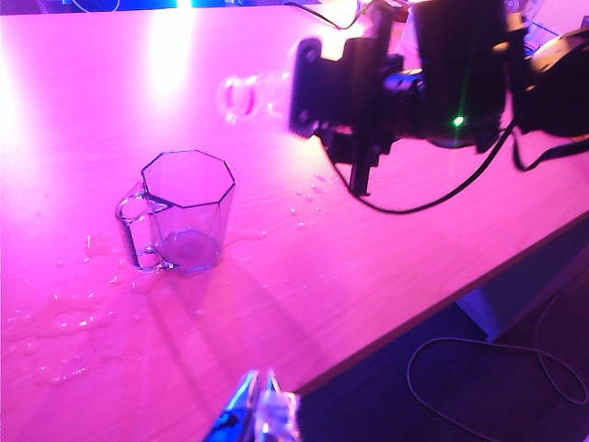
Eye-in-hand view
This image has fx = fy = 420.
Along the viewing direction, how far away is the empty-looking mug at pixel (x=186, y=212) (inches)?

14.1 inches

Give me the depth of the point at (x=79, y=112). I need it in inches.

23.0 inches

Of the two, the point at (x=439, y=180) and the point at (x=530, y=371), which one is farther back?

the point at (x=530, y=371)

